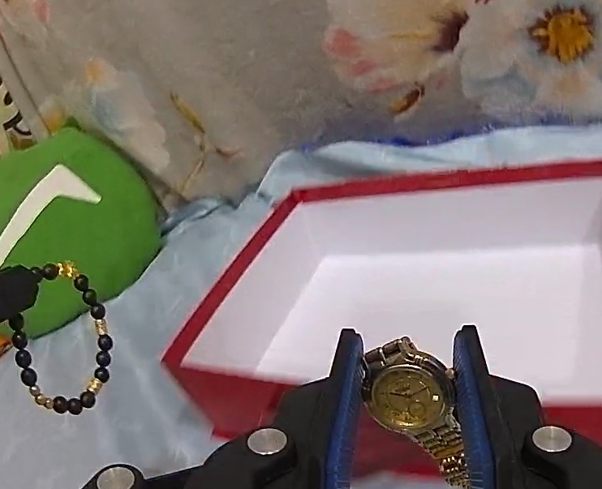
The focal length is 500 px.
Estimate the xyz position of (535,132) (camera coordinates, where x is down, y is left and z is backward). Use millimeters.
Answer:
(-120, -248, -486)

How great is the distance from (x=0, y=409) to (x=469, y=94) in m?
0.704

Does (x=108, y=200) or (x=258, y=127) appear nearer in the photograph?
(x=258, y=127)

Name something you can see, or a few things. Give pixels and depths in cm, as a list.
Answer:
- gold watch (407, 395): 11.4 cm

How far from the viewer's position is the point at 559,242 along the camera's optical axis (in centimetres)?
42.2

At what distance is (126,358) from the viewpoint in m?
0.542

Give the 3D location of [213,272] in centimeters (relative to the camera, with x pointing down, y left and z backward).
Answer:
(3.4, 10.6, -60.3)

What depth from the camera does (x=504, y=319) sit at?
386 millimetres

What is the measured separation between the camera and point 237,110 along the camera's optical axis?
0.634 metres

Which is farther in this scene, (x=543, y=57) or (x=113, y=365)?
(x=113, y=365)

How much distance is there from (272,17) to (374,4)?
0.119m

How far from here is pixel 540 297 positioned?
38.8cm

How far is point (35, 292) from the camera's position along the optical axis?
20.5 centimetres

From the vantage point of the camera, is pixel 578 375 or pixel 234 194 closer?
pixel 578 375

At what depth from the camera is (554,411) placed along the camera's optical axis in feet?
0.696

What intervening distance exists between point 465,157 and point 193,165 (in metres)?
0.396

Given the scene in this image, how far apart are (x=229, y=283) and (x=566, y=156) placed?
1.154 feet

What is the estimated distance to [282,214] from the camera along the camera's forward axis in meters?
0.509
